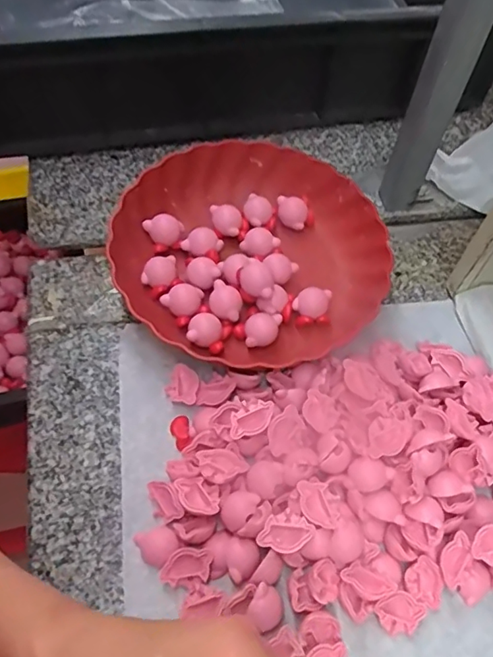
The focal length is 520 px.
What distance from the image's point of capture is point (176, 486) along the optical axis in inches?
14.69

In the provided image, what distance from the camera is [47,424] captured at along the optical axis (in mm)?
420

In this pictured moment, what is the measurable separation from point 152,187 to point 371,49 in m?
0.279

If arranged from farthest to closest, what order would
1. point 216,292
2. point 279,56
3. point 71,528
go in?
point 279,56 > point 216,292 > point 71,528

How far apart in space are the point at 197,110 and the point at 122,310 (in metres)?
0.249

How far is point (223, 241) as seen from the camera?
1.666 ft

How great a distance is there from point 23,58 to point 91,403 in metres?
0.302

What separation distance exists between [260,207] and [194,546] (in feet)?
1.058

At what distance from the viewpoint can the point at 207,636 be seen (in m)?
0.191

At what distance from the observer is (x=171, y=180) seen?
526 mm

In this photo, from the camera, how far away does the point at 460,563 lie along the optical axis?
35.6cm

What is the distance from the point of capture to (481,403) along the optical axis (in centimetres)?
41.0

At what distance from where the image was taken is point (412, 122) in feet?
1.618

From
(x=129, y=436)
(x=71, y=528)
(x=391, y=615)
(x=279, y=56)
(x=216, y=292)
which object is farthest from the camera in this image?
(x=279, y=56)

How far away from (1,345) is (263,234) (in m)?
0.383

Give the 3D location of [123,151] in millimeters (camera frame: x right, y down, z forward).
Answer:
(-130, -188, 584)

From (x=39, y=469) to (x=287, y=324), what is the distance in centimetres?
23.6

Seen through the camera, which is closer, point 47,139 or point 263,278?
point 263,278

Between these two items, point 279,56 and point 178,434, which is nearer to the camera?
point 178,434

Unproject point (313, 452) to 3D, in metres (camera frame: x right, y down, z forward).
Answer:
(0.051, 0.094, 0.387)

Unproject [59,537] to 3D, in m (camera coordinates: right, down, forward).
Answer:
(-0.134, 0.151, 0.373)

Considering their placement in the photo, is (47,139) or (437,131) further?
(47,139)

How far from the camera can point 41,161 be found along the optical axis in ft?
1.876
